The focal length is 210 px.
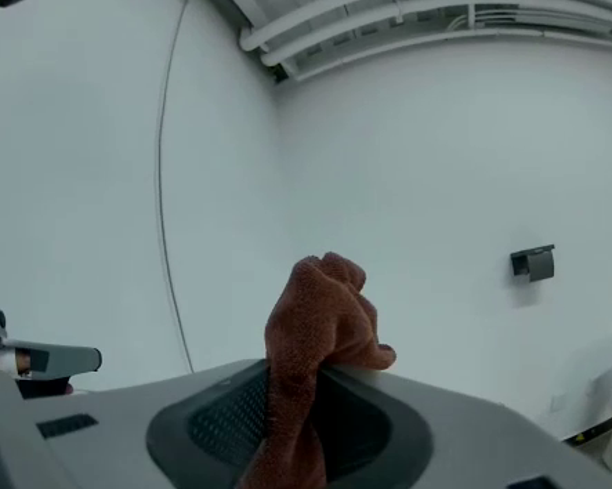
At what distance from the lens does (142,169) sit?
1.414ft

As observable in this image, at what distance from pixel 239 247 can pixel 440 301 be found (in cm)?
83.1

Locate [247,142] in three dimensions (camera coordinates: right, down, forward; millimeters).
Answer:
(-259, -463, 879)

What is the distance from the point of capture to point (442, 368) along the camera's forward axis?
72.6 centimetres

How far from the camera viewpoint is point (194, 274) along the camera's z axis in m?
0.522

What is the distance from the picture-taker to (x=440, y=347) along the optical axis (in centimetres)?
74.7

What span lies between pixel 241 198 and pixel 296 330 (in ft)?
2.504

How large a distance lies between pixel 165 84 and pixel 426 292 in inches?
48.47

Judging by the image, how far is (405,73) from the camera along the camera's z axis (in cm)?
89.5

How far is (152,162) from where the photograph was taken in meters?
0.458

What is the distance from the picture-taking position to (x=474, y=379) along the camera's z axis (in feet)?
2.160

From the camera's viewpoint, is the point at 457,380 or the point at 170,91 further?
the point at 457,380

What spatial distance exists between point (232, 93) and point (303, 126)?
42.1cm

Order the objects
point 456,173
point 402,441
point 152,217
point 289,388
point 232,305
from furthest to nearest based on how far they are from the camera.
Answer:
point 456,173
point 232,305
point 152,217
point 289,388
point 402,441

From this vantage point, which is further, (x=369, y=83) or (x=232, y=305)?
(x=369, y=83)

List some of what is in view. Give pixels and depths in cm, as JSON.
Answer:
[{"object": "cloth", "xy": [308, 383], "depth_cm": 8.0}]

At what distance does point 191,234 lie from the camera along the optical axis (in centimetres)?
54.0

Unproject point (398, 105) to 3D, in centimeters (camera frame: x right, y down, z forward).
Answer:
(46.4, -69.9, 90.2)
